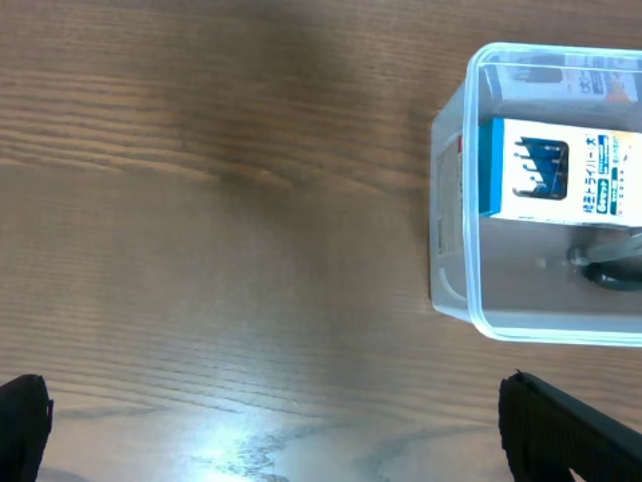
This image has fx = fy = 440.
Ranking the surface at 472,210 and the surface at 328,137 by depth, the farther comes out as the surface at 328,137.
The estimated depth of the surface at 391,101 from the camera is 37.4 centimetres.
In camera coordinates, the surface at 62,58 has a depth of 34.2 centimetres.
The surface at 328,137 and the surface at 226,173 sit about 8.9 centimetres from each other.
